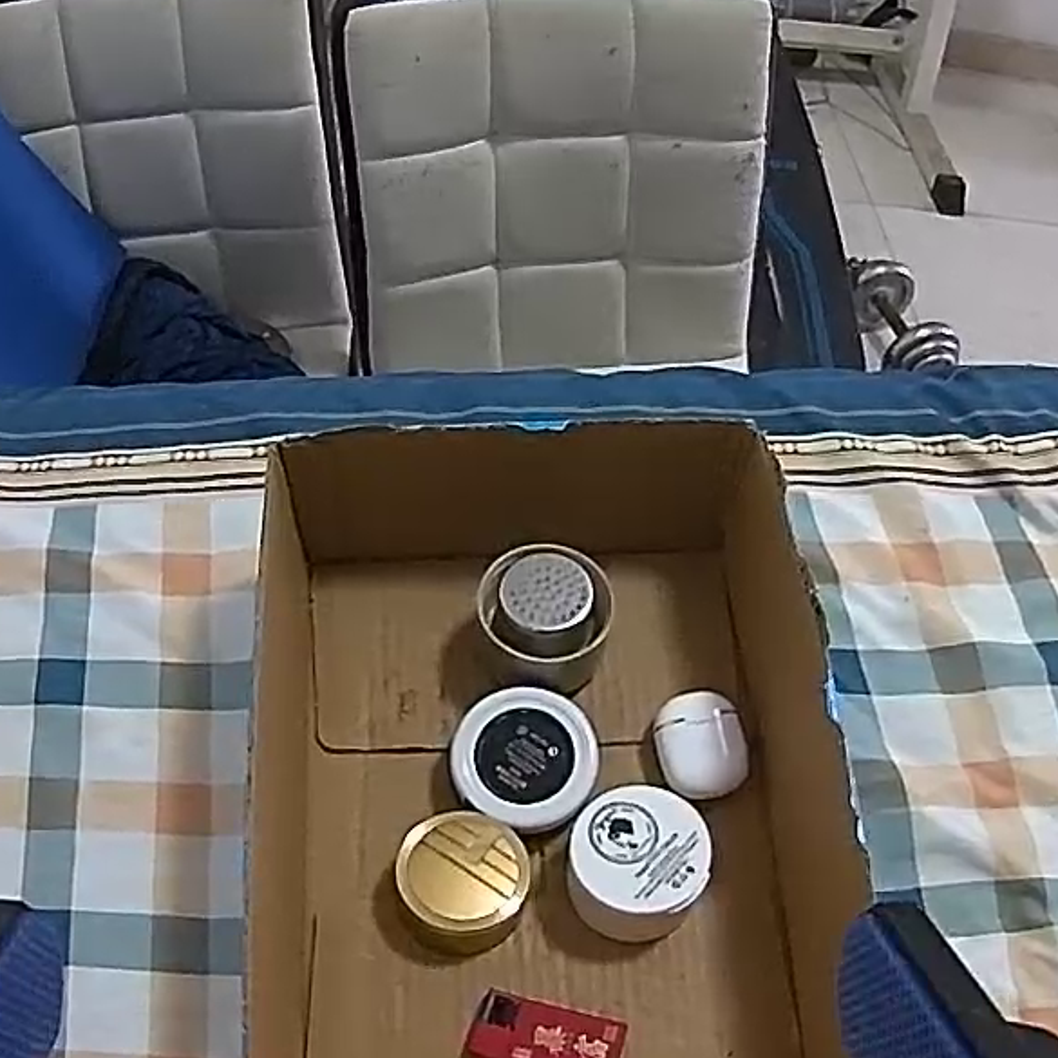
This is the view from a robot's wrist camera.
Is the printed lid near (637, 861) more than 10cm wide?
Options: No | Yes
No
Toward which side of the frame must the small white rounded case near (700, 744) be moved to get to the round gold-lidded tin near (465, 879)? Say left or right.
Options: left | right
left
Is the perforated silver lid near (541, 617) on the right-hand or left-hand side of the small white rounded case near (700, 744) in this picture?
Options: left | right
left
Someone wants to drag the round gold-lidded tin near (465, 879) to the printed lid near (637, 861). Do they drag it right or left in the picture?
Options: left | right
right
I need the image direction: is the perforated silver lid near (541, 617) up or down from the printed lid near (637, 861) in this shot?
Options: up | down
up
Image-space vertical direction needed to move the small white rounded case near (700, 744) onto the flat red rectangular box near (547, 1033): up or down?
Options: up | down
down
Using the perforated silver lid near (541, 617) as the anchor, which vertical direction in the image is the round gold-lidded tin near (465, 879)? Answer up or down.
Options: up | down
down
